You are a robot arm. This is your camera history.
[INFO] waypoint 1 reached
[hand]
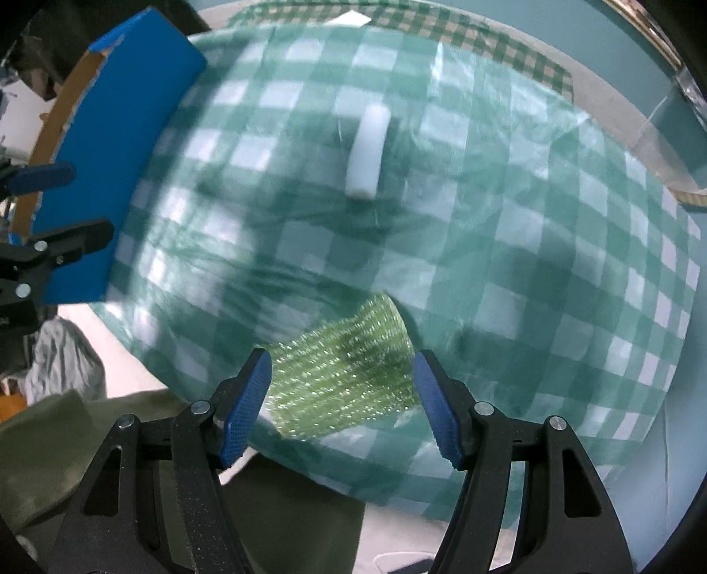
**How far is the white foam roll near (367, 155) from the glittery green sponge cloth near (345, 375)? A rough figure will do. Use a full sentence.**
The direct distance between the white foam roll near (367, 155) and the glittery green sponge cloth near (345, 375) works out to 14 cm.

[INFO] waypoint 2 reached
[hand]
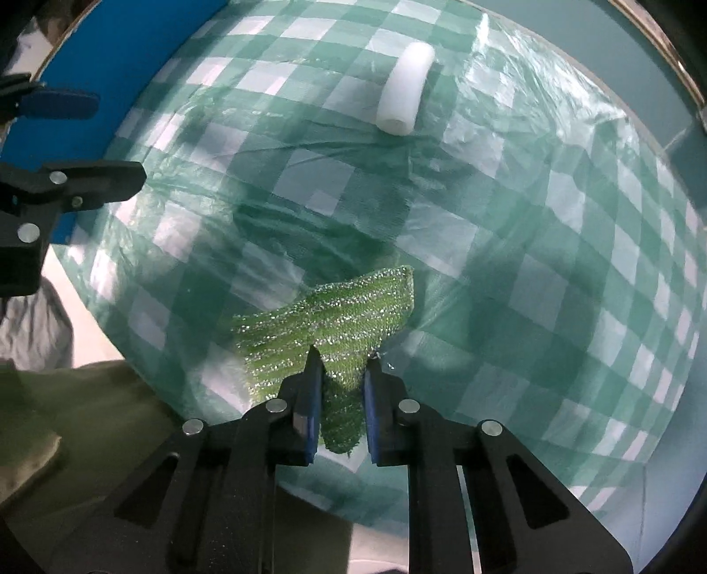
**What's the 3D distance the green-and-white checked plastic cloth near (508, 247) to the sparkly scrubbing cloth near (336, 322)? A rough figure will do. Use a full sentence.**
The Euclidean distance from the green-and-white checked plastic cloth near (508, 247) to the sparkly scrubbing cloth near (336, 322) measures 9 cm.

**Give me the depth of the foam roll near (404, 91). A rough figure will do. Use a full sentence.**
From the lens, the foam roll near (404, 91) is about 12 cm away.

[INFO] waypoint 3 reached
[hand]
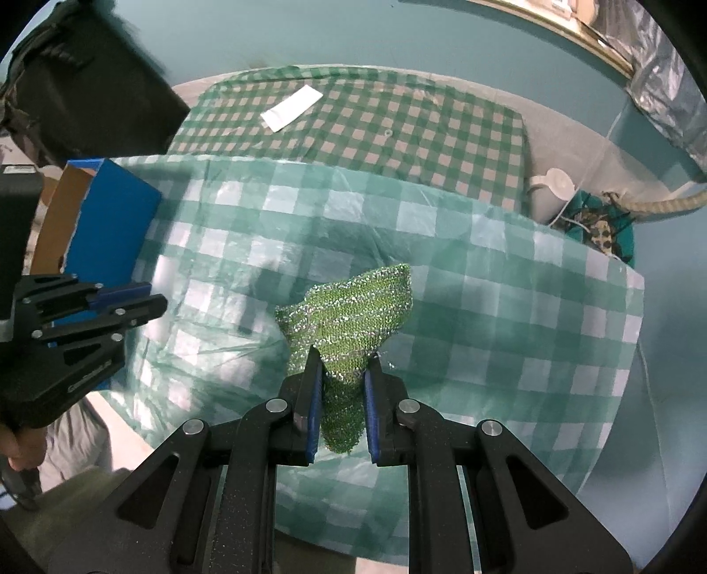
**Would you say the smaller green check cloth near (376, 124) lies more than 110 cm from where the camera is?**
no

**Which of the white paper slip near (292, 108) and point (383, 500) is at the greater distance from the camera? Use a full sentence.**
Between the white paper slip near (292, 108) and point (383, 500), the more distant from the lens is the white paper slip near (292, 108).

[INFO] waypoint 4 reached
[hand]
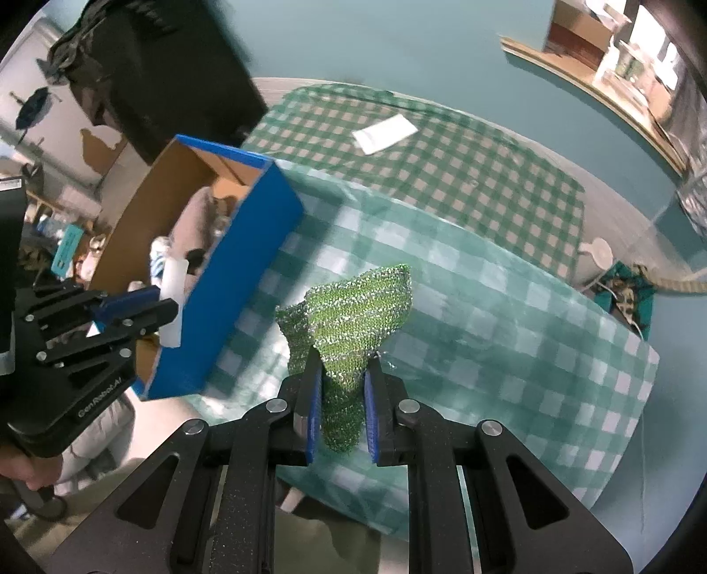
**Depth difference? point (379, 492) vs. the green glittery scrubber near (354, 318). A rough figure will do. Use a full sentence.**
Compared with the green glittery scrubber near (354, 318), point (379, 492) is farther from the lens by 15 cm.

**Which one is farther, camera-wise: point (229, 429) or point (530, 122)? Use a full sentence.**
Comparing how far point (229, 429) and point (530, 122) are from the camera, the farther is point (530, 122).

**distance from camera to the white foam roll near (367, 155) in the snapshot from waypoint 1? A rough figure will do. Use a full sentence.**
The picture puts the white foam roll near (367, 155) in the snapshot from waypoint 1 at a depth of 16 cm.

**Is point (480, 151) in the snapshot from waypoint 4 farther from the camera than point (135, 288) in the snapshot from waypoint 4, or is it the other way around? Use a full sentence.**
Between point (480, 151) in the snapshot from waypoint 4 and point (135, 288) in the snapshot from waypoint 4, the object deeper in the scene is point (480, 151) in the snapshot from waypoint 4.

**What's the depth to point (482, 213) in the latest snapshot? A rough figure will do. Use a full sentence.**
The camera depth at point (482, 213) in the latest snapshot is 65 cm.

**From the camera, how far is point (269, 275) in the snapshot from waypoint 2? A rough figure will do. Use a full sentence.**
The distance between the lens and point (269, 275) in the snapshot from waypoint 2 is 13 cm.

